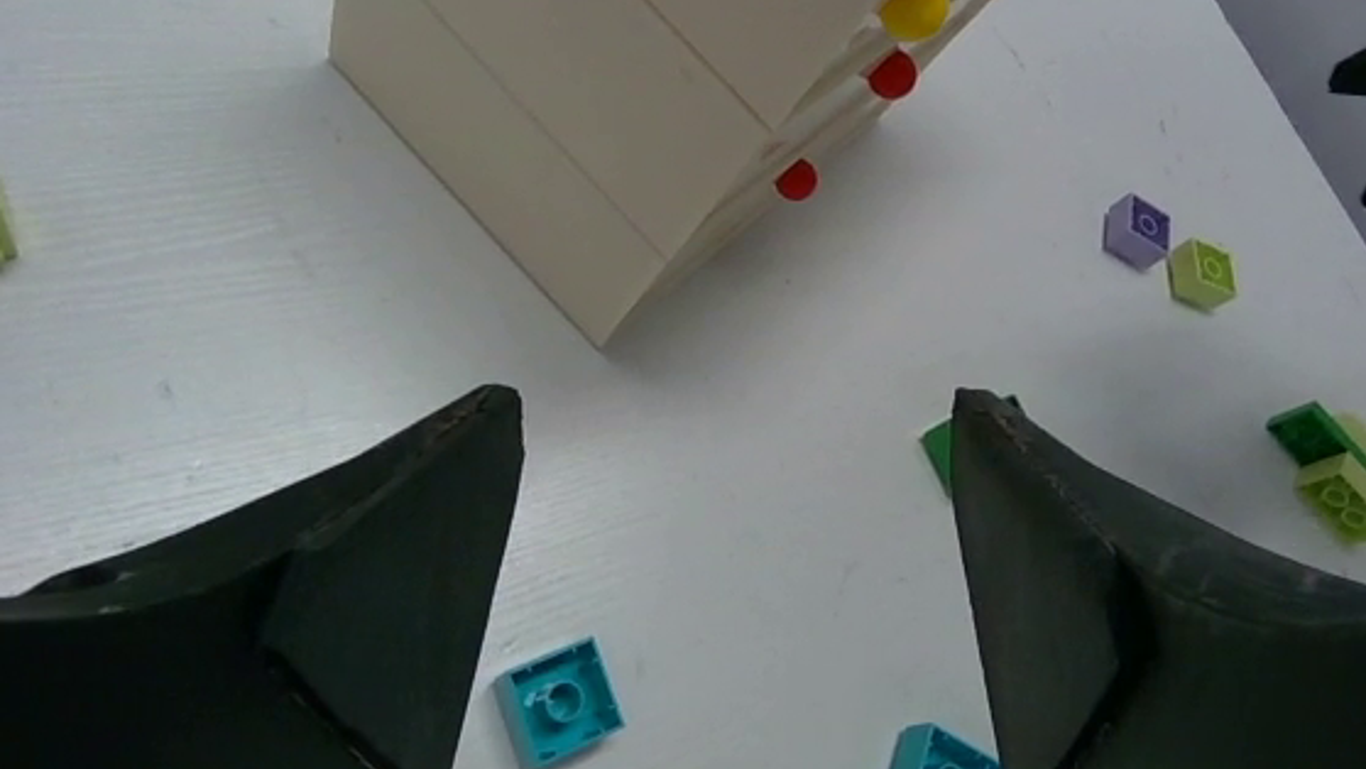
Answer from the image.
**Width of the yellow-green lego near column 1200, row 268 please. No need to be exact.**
The yellow-green lego near column 1200, row 268 is approximately 42 mm in width.

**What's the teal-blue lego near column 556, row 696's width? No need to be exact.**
The width across the teal-blue lego near column 556, row 696 works out to 35 mm.

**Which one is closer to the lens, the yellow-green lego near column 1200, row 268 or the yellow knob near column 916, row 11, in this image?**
Comparing how far the yellow-green lego near column 1200, row 268 and the yellow knob near column 916, row 11 are from the camera, the nearer is the yellow knob.

